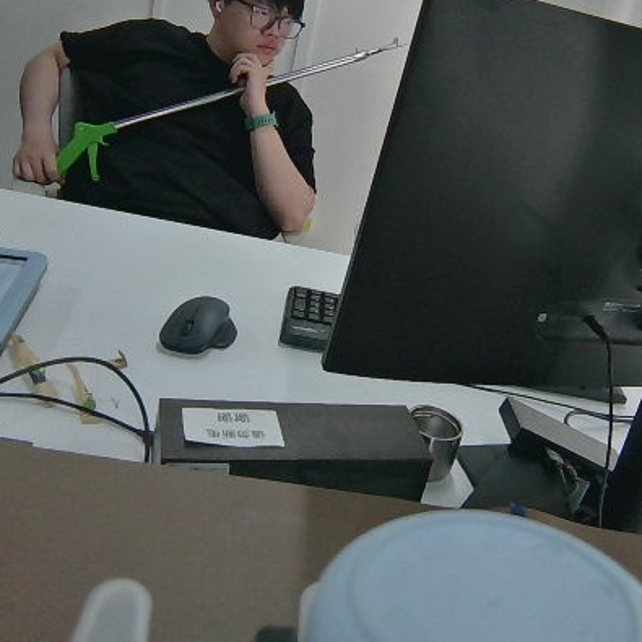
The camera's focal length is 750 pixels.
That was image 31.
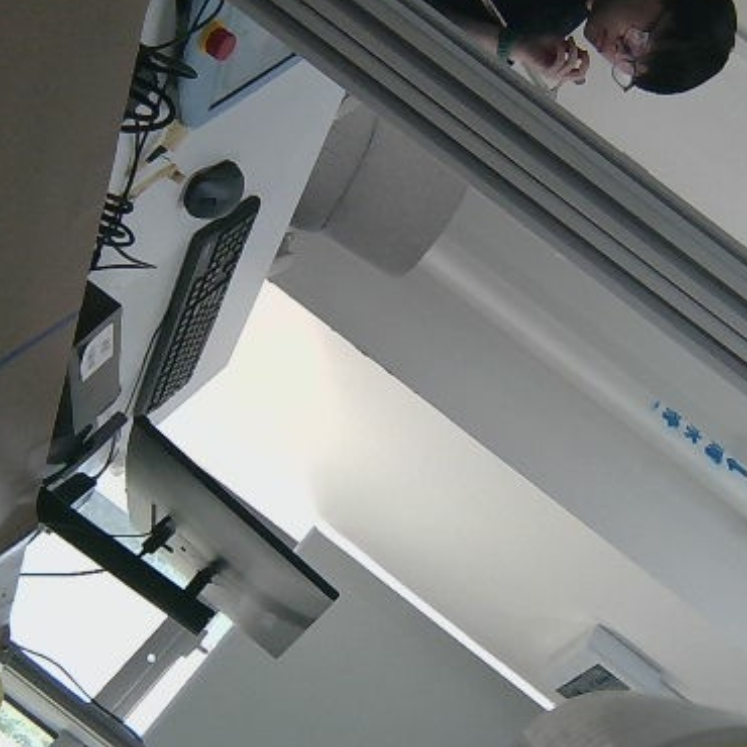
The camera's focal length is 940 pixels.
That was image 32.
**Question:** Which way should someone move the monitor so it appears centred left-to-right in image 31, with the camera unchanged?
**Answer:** Left.

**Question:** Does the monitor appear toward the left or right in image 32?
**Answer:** Left.

